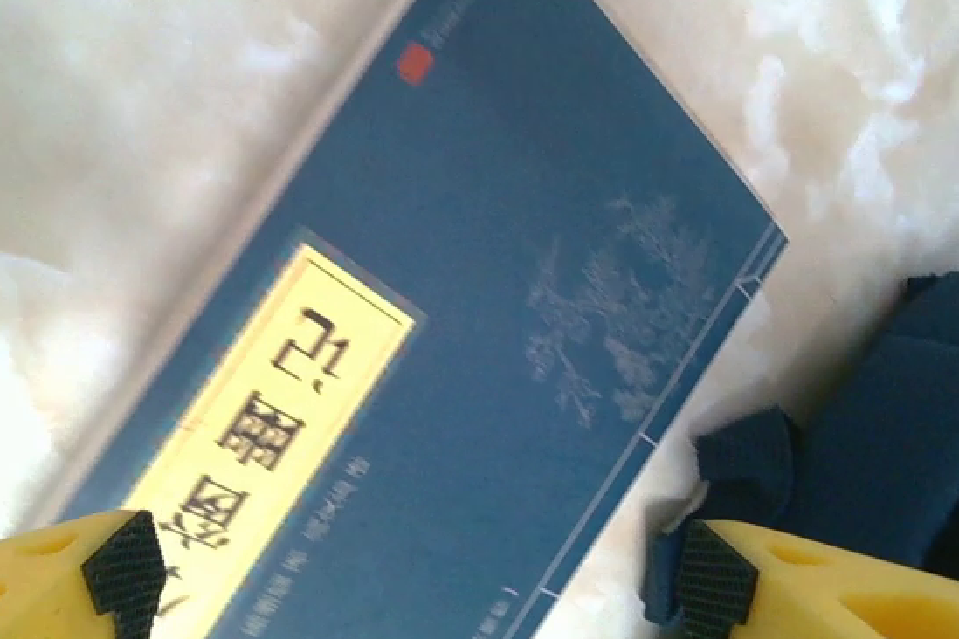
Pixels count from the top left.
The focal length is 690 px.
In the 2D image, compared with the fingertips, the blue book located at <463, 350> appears higher.
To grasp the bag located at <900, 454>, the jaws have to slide right.
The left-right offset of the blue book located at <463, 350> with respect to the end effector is 0.4 inches to the right.
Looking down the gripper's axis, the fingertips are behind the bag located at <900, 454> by 3.0 inches.
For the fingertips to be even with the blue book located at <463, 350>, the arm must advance 2.5 inches.
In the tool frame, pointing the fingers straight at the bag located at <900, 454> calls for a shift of 5.0 inches to the right and 1.8 inches down.
